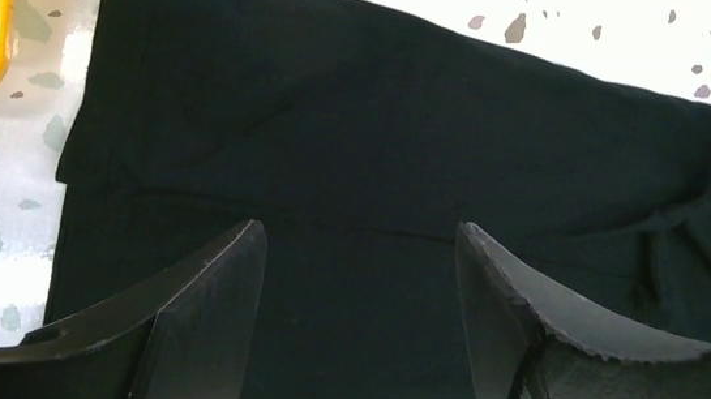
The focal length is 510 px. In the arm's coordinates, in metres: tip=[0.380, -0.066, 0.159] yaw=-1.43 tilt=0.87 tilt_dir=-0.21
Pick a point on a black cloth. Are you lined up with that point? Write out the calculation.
Black cloth: pixel (342, 121)
Going straight down, the gripper lands at: (270, 180)
Error right in the picture ~ 0.041 m
Error up in the picture ~ 0.033 m
Picture right, in the arm's axes = (cos(yaw), sin(yaw)) = (cos(-1.43), sin(-1.43)) = (0.140, -0.990)
Picture up, in the arm's axes = (-sin(yaw), cos(yaw)) = (0.990, 0.140)
Move = error right * picture right + error up * picture up = 0.041 * (0.140, -0.990) + 0.033 * (0.990, 0.140) = (0.038, -0.036) m
Target = tip + move = (0.380, -0.066) + (0.038, -0.036) = (0.418, -0.102) m
Length of the move = sqrt(0.038**2 + (-0.036)**2) = 0.052 m
Lined up (within 0.02 m)? 0.052 >= 0.02, so no
